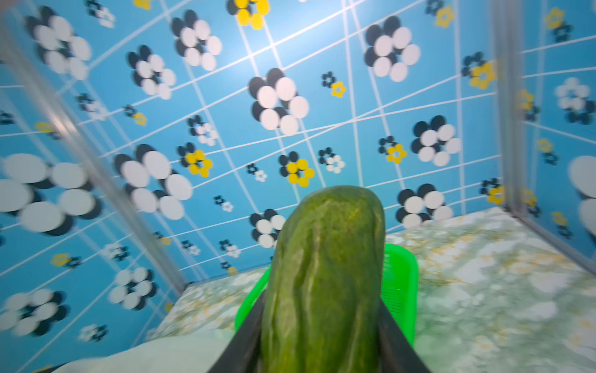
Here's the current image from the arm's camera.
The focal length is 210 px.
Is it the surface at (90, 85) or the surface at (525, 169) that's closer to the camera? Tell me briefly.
The surface at (525, 169), I think.
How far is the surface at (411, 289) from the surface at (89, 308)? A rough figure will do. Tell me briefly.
roughly 87 cm
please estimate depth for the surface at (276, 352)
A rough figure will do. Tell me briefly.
The depth is 6 cm.
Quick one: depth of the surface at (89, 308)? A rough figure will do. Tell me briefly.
Its depth is about 60 cm.
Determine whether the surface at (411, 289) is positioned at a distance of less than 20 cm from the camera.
No
